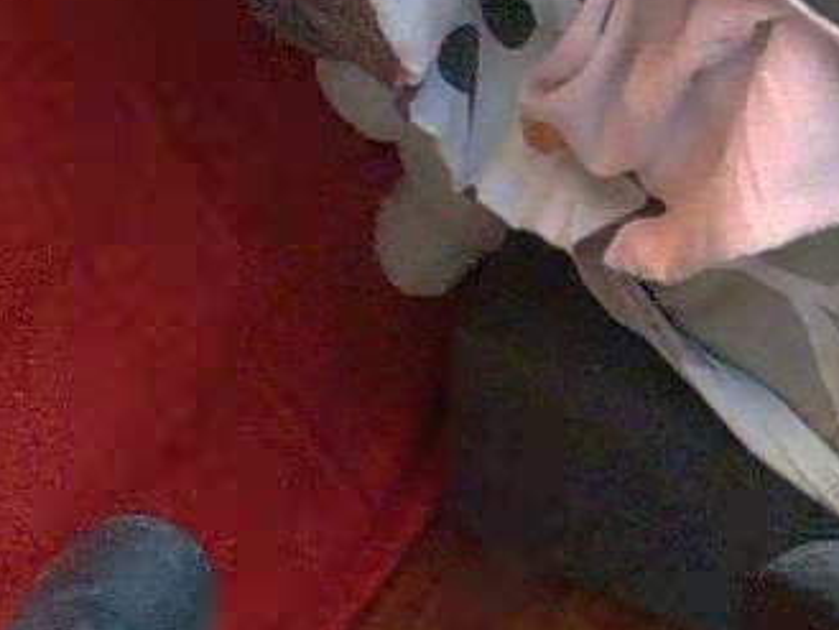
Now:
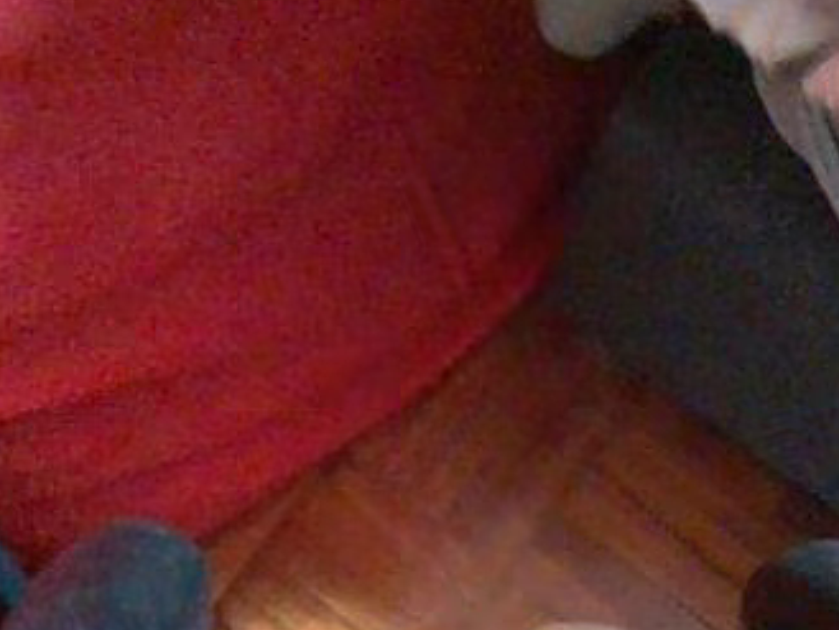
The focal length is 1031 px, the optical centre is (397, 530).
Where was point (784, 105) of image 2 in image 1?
[611, 293]
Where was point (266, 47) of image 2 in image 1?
[113, 321]
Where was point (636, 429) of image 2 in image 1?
out of view
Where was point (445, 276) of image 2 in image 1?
[343, 515]
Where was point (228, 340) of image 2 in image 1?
hidden
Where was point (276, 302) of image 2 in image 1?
hidden
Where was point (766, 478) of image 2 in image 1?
out of view
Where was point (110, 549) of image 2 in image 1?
on the gripper
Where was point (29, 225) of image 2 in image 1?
out of view
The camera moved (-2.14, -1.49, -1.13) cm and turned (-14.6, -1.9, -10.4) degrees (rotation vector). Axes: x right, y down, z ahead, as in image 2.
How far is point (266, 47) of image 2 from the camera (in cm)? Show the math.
In image 1: (113, 321)
Lens distortion: small
Corrected for the turn = (113, 321) rotated by (14.6, 1.9, 10.4) degrees = (195, -21)
Disparity in x = 195 − 266 = -71 px
Pixels from centre = 195 − 397 = -202 px
Depth = (focal length × move right − pixels from centre × move ahead) ÷ disparity = (1031 × (-2.14) − (-202) × (-1.13)) ÷ (-71) = (-2206.34 − 228.26) ÷ (-71) = -2434.6 ÷ (-71) = 34.3 cm
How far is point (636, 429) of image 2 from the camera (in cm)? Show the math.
In image 1: out of view, so can't triangulate
Estimated depth ≈ 60.7 cm
